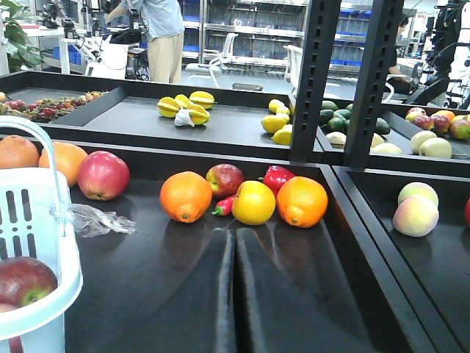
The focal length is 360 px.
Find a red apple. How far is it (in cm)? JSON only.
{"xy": [103, 178], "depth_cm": 69.5}
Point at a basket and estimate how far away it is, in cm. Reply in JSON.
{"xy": [33, 191], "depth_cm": 47.3}
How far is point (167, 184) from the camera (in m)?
0.674
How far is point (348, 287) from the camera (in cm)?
55.0
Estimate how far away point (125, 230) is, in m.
0.406
